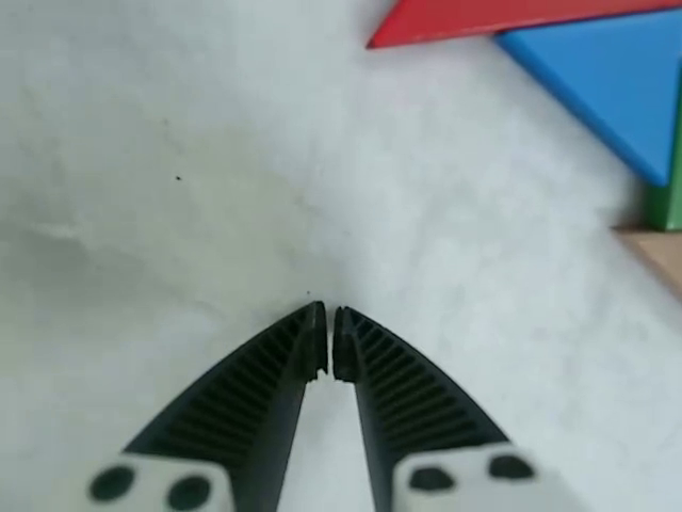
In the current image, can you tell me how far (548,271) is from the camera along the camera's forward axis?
111 millimetres

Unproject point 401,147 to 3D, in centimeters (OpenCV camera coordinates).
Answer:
(1.0, -2.2, 9.9)

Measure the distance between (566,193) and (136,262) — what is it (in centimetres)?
9.8

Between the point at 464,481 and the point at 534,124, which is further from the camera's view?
the point at 534,124

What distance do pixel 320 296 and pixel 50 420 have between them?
0.09m

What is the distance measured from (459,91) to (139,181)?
6.9 cm

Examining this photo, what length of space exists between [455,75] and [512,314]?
58 mm

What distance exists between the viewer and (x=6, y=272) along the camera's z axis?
0.12 meters

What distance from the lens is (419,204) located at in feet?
0.34

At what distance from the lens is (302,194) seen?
0.342 feet

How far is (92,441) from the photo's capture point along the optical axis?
0.14 m

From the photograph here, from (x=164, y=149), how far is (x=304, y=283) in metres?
0.04

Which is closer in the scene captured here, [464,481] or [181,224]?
[464,481]

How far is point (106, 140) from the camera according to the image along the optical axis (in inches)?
3.95

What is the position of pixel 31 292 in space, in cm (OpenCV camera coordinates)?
(-7.8, 0.9, 11.7)

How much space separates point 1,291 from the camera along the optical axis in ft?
0.39

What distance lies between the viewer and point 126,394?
13.0 centimetres

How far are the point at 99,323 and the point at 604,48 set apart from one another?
126mm

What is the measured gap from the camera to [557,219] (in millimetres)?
105

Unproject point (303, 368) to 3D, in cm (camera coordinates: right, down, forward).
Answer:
(-1.1, 2.6, 11.0)
